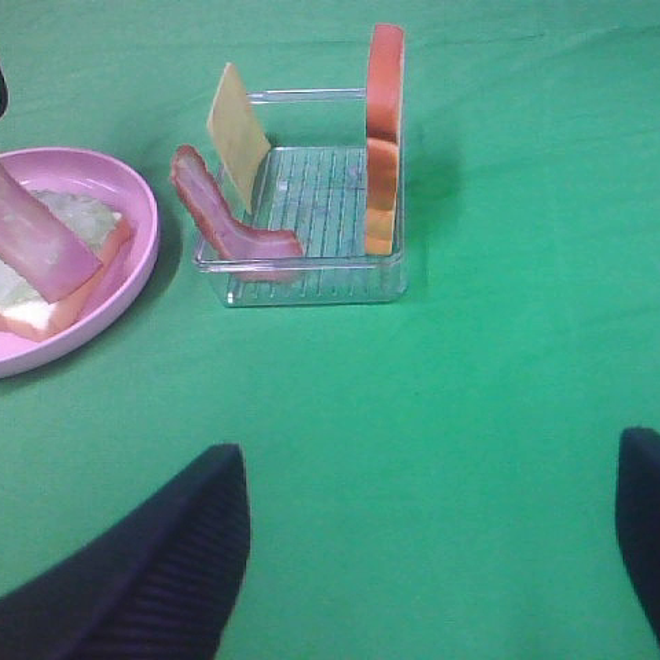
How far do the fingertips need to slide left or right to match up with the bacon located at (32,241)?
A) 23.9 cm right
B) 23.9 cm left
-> B
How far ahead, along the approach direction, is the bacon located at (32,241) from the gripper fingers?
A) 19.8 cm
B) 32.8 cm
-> B
